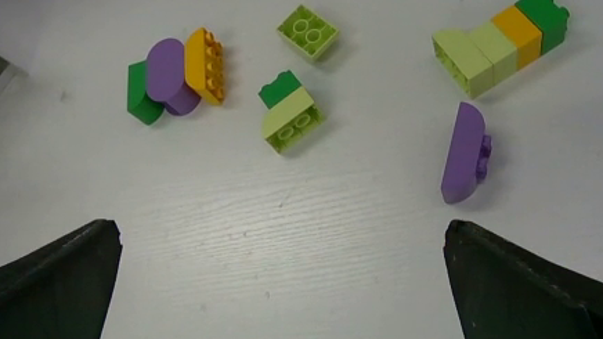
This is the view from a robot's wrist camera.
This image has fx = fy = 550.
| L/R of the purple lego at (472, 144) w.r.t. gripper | right |
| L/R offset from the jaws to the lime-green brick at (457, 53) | 12.2 cm to the right |
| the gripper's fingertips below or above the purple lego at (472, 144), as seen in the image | below |
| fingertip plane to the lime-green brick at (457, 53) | 22.0 cm |
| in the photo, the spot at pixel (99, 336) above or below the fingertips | below |
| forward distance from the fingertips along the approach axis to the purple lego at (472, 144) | 15.3 cm |
